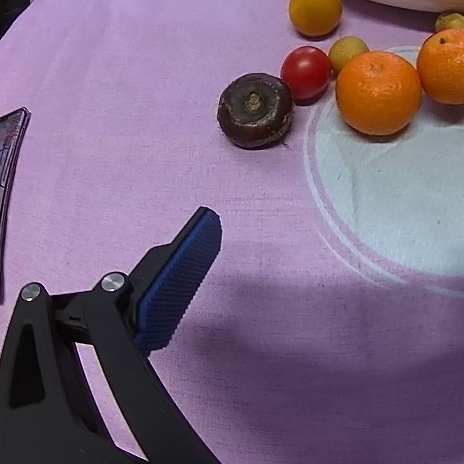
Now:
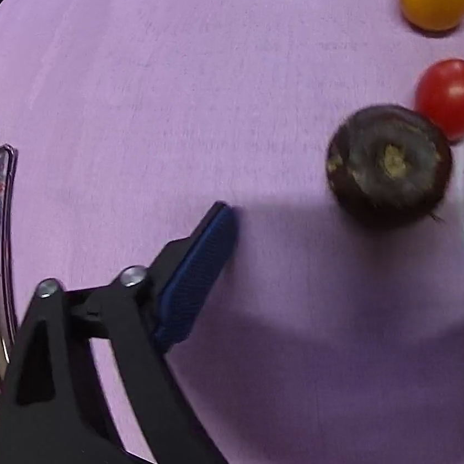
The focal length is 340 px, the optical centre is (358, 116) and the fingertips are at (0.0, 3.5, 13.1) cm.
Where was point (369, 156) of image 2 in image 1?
[240, 99]
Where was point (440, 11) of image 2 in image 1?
[313, 21]
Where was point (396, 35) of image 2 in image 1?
[287, 41]
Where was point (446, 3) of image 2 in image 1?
[316, 15]
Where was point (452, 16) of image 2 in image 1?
[325, 24]
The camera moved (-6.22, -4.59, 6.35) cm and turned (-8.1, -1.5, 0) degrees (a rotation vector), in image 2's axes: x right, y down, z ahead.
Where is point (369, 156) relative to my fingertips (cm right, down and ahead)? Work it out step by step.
In image 1: (240, 99)
Lens distortion: small
Without the rotation = (240, 99) rotated by (8.1, 1.5, 0) degrees = (248, 51)
Disparity in x = 248 - 369 = -121 px
Pixels from centre = 248 - 358 = -110 px
Depth = (focal length * move right - pixels from centre * move ahead) / disparity = (340 * (-6.22) - (-110) * 6.35) / (-121) = (-2114.8 - (-698.5)) / (-121) = -1416.3 / (-121) = 11.7 cm
Right of the camera = (x - centre x) * depth / focal length = (369 - 358) * 11.7 / 340 = 0.4 cm
Down from the camera = (y - centre y) * depth / focal length = (156 - 116) * 11.7 / 340 = 1.4 cm
From the fingertips = (right, down, depth) - fingertips = (0.4, 1.4, 11.7) - (0.0, 3.5, 13.1) = (0.4, -2.1, -1.4) cm
Would the fingertips close on that exact spot? no
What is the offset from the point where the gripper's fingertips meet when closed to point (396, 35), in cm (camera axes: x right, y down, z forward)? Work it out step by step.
In image 1: (287, 41)
Lens distortion: small
Without the rotation = (287, 41) rotated by (8.1, 1.5, 0) degrees = (293, -11)
Disparity in x = 293 - 396 = -103 px
Pixels from centre = 293 - 358 = -65 px
Depth = (focal length * move right - pixels from centre * move ahead) / disparity = (340 * (-6.22) - (-65) * 6.35) / (-103) = (-2114.8 - (-412.75)) / (-103) = -1702.05 / (-103) = 16.5 cm
Right of the camera = (x - centre x) * depth / focal length = (396 - 358) * 16.5 / 340 = 1.8 cm
Down from the camera = (y - centre y) * depth / focal length = (35 - 116) * 16.5 / 340 = -3.9 cm
From the fingertips = (right, down, depth) - fingertips = (1.8, -3.9, 16.5) - (0.0, 3.5, 13.1) = (1.8, -7.4, 3.4) cm
Would the fingertips close on that exact spot? no
